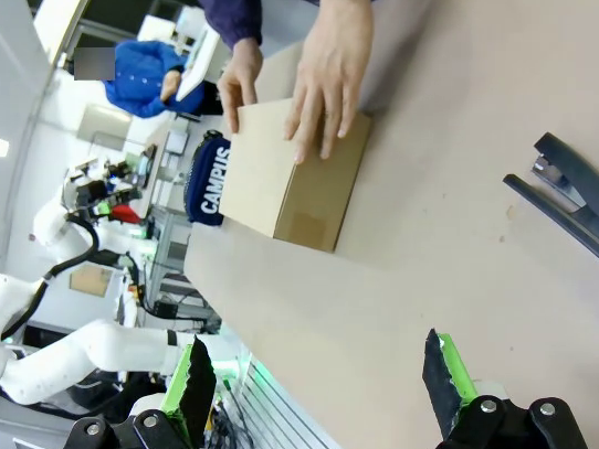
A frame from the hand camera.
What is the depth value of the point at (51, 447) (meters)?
2.86 meters

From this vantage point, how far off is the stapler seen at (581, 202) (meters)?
0.23 meters

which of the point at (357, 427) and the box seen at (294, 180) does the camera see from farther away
The box seen at (294, 180)

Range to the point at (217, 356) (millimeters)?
959 millimeters

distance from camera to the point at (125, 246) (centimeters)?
240 centimeters

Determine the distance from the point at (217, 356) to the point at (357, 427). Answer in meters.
0.64 meters

